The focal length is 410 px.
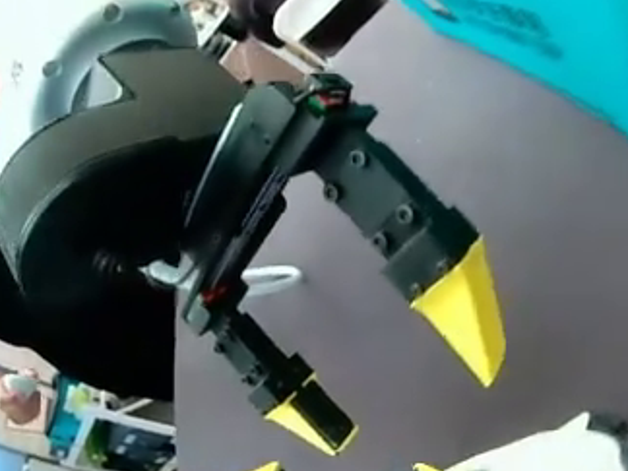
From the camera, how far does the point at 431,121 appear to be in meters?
0.380

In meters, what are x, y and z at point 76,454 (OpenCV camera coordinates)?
(-1.412, 1.161, 1.808)

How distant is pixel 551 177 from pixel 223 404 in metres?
0.430

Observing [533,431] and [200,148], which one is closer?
[200,148]

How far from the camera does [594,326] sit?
180 mm

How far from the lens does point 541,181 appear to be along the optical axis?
250 mm

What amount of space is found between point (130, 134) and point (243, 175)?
3.8 centimetres

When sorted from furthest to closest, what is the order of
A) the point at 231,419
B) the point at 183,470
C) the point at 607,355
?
the point at 183,470, the point at 231,419, the point at 607,355

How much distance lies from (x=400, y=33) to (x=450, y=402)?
19.59 inches

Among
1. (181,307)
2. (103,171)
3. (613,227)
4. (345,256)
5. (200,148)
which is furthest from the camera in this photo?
(181,307)

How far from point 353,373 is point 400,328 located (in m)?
0.055

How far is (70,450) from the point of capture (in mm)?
1806

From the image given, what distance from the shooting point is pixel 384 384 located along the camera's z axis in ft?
0.923

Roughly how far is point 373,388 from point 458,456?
9.3cm

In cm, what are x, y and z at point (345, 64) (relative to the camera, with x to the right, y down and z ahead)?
(4.6, -28.0, 62.3)

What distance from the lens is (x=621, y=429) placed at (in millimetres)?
142

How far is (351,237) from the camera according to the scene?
39.9 cm

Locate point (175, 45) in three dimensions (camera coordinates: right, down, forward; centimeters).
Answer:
(-6.3, -8.8, 16.4)

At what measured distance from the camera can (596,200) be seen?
21.1cm

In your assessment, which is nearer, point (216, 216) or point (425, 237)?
point (425, 237)

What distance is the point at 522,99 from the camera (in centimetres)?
29.6

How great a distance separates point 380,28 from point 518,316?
536mm

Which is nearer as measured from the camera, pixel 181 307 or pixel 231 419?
pixel 231 419
